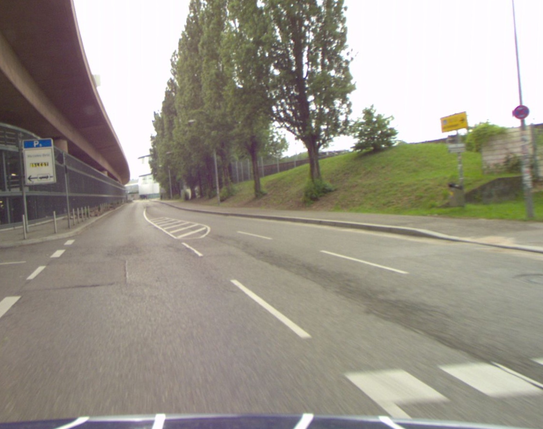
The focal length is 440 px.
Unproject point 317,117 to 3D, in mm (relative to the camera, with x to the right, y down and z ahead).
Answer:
(2408, -5766, 27191)

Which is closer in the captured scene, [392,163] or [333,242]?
[333,242]

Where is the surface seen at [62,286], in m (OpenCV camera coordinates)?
(-3.95, 1.38, 7.61)

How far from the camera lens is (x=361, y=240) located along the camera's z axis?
495 inches

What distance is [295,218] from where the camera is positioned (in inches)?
785

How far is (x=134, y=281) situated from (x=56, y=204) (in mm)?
26599

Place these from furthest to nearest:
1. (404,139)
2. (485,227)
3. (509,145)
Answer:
(404,139) > (509,145) > (485,227)

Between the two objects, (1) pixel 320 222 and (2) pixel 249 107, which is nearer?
(1) pixel 320 222

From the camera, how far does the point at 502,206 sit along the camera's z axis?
1779 cm

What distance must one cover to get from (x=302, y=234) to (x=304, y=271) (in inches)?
235

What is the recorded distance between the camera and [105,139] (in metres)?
63.9

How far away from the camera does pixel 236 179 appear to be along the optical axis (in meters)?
56.0

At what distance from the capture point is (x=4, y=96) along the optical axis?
24.4 meters

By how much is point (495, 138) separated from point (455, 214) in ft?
17.3

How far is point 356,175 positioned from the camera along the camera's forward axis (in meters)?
28.0

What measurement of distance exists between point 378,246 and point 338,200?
14611 millimetres

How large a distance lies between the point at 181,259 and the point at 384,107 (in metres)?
23.8

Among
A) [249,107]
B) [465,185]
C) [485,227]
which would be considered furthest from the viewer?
[249,107]

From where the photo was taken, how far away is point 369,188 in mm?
25166

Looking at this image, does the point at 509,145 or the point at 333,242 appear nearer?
the point at 333,242

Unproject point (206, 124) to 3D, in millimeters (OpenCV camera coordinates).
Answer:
(-5681, -7509, 36147)

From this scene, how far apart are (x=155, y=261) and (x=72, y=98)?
3241 cm

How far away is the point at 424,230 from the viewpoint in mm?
13178
